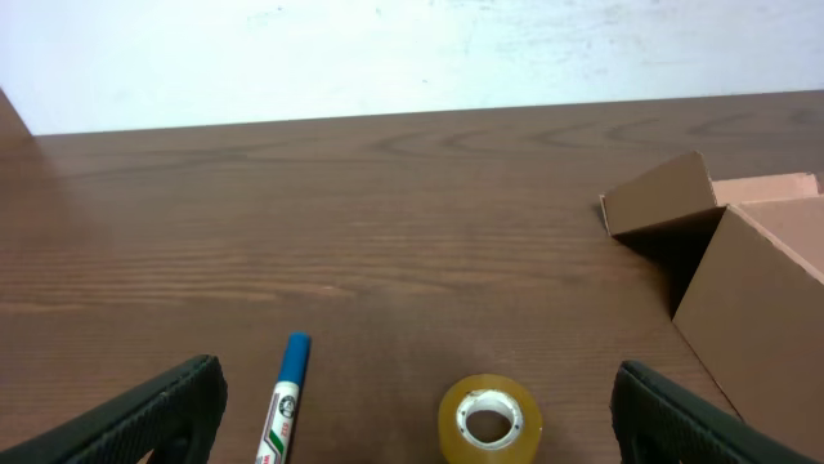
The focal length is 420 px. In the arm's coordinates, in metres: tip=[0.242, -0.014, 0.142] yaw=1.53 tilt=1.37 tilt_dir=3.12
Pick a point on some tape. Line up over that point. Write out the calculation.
Tape: at (487, 392)
Where the gripper would land: below the picture
Offset right in the picture ≈ 0.035 m
Offset up in the picture ≈ 0.078 m
Picture right, in the arm's axes = (cos(yaw), sin(yaw)) = (cos(1.53), sin(1.53)) = (0.041, 0.999)
Picture up, in the arm's axes = (-sin(yaw), cos(yaw)) = (-0.999, 0.041)
Move = offset right * picture right + offset up * picture up = 0.035 * (0.041, 0.999) + 0.078 * (-0.999, 0.041) = (-0.076, 0.038) m
Target = tip + move = (0.242, -0.014) + (-0.076, 0.038) = (0.166, 0.024) m
Distance to move = sqrt((-0.076)^2 + 0.038^2) = 0.085 m
Lined up before moving (within 0.02 m)? 0.085 >= 0.02, so no
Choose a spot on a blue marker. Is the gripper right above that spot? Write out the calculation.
Blue marker: at (273, 436)
Where the gripper would land: below the picture
Offset right in the picture ≈ -0.084 m
Offset up in the picture ≈ 0.058 m
Picture right, in the arm's axes = (cos(yaw), sin(yaw)) = (cos(1.53), sin(1.53)) = (0.041, 0.999)
Picture up, in the arm's axes = (-sin(yaw), cos(yaw)) = (-0.999, 0.041)
Move = offset right * picture right + offset up * picture up = -0.084 * (0.041, 0.999) + 0.058 * (-0.999, 0.041) = (-0.061, -0.082) m
Target = tip + move = (0.242, -0.014) + (-0.061, -0.082) = (0.181, -0.096) m
Distance to move = sqrt((-0.061)^2 + (-0.082)^2) = 0.102 m
Lined up (within 0.02 m)? 0.102 >= 0.02, so no
